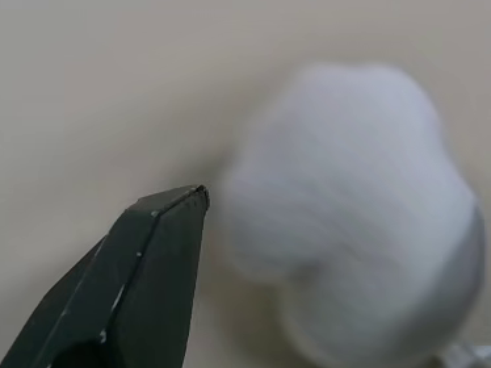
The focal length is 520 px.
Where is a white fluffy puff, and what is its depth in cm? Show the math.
Position in the image: (349, 209)
Endpoints: (271, 103), (452, 339)
Apparent span = sqrt((452 - 271)^2 + (339 - 103)^2) = 297 px
Physical span ≈ 5.7 cm
Distance = focal length * physical span / apparent span = 520 * 5.7 / 297 = 10.0 cm
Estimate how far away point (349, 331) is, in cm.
9.3
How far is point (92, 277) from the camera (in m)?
0.066
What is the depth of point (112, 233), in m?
0.073
